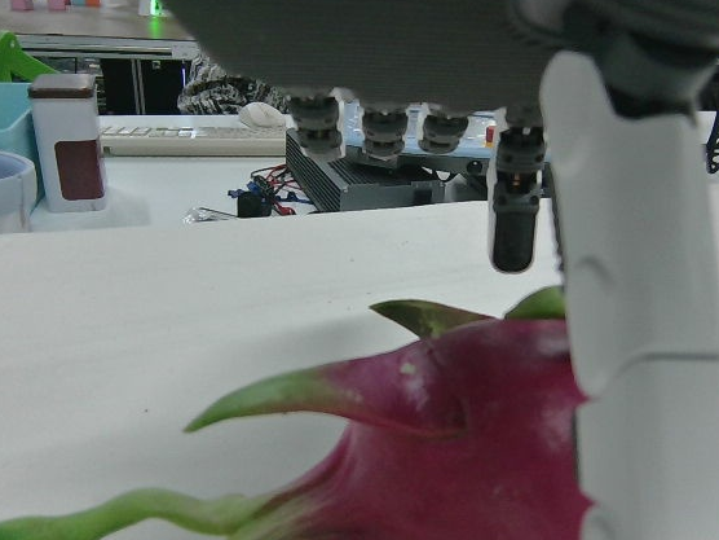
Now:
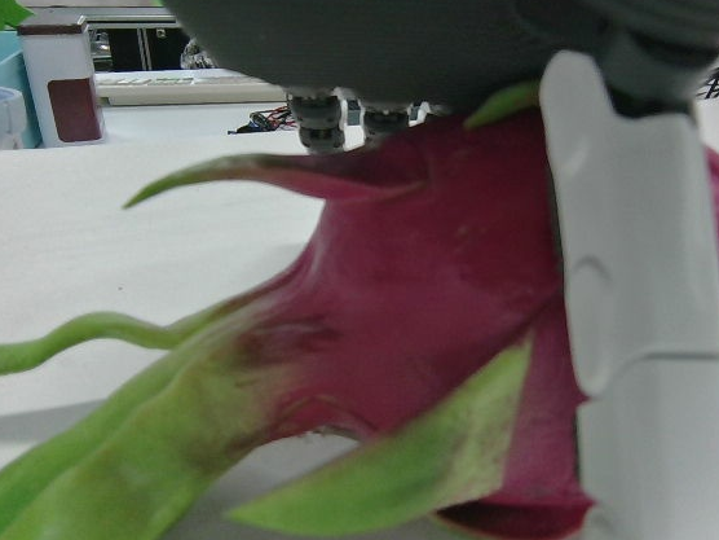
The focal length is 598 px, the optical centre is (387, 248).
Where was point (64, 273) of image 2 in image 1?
[89, 391]
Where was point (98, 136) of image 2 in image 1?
[101, 195]
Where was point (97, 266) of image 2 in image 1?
[121, 382]
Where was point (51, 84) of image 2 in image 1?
[58, 145]
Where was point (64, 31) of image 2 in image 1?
[74, 95]
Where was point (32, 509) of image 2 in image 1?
out of view
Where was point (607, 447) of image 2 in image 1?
out of view
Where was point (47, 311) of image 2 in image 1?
[77, 438]
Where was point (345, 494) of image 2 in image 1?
out of view
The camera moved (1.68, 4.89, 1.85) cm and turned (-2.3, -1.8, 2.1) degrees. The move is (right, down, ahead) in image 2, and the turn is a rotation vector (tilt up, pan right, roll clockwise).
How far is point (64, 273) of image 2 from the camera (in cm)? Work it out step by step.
Match in image 1: (89, 391)
Lens distortion: small
With the camera's turn undone = (89, 391) rotated by (2.3, 1.8, -2.1) degrees = (119, 374)
Shift in y = 374 - 273 = 101 px
Pixels from centre = 374 - 248 = 126 px
Depth = (focal length · move down - pixels from centre · move ahead) / shift = (598 · 4.89 - 126 · 1.85) / 101 = (2924.22 - 233.1) / 101 = 2691.12 / 101 = 26.6 cm
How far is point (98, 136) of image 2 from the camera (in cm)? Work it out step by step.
Match in image 1: (101, 195)
Lens distortion: small
With the camera's turn undone = (101, 195) rotated by (2.3, 1.8, -2.1) degrees = (121, 182)
Shift in y = 182 - 136 = 46 px
Pixels from centre = 182 - 248 = -66 px
Depth = (focal length · move down - pixels from centre · move ahead) / shift = (598 · 4.89 - (-66) · 1.85) / 46 = (2924.22 - (-122.1)) / 46 = 3046.32 / 46 = 66.2 cm
